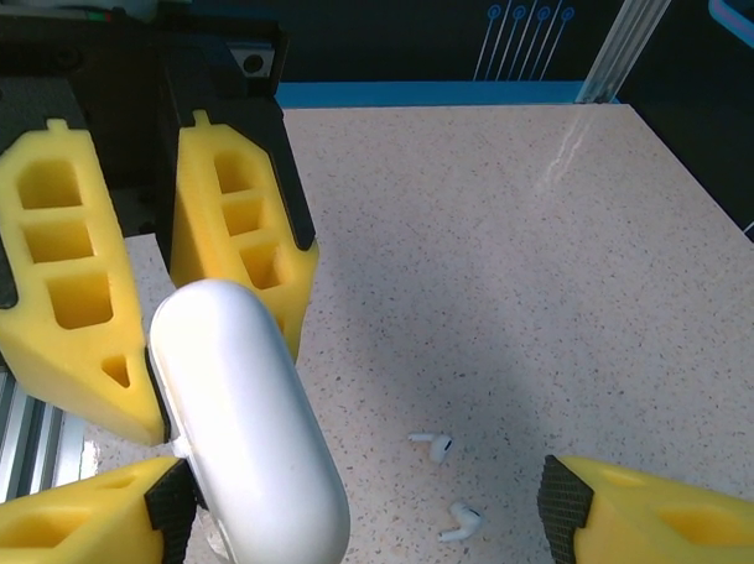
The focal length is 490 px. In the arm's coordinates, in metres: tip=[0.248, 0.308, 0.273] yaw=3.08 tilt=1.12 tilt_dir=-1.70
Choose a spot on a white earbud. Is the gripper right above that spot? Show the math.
White earbud: at (469, 518)
Spot straight below the gripper: below the picture
Error right in the picture ≈ 0.107 m
Error up in the picture ≈ 0.054 m
Picture right, in the arm's axes = (cos(yaw), sin(yaw)) = (cos(3.08), sin(3.08)) = (-0.998, 0.062)
Picture up, in the arm's axes = (-sin(yaw), cos(yaw)) = (-0.062, -0.998)
Move = error right × picture right + error up × picture up = 0.107 × (-0.998, 0.062) + 0.054 × (-0.062, -0.998) = (-0.110, -0.047) m
New position = tip + move = (0.248, 0.308) + (-0.110, -0.047) = (0.138, 0.261) m
Distance to move = √((-0.110)² + (-0.047)²) = 0.120 m
Lined up (within 0.02 m)? 0.120 ≥ 0.02, so no
